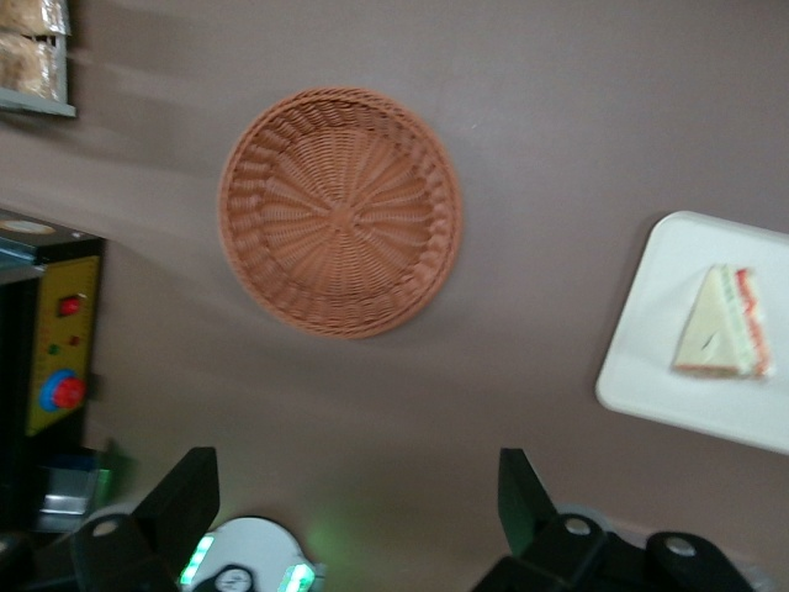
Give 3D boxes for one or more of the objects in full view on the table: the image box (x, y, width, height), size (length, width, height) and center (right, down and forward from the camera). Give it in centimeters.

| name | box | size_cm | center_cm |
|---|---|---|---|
| brown wicker basket | [219, 88, 243, 250] | [28.5, 28.5, 5.4] | [-6.5, -9.7, 59.5] |

